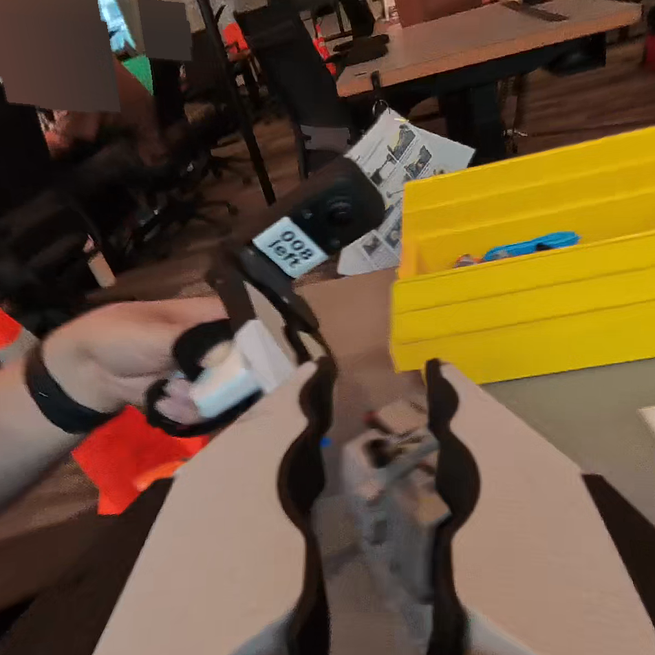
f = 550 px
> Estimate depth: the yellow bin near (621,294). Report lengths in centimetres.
34.8
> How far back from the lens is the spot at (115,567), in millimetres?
77
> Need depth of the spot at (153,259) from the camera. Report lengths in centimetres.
351.7
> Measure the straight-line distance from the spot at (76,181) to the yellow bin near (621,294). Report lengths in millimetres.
3030
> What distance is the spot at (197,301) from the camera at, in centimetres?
35.1
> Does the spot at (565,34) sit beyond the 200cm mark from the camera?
No
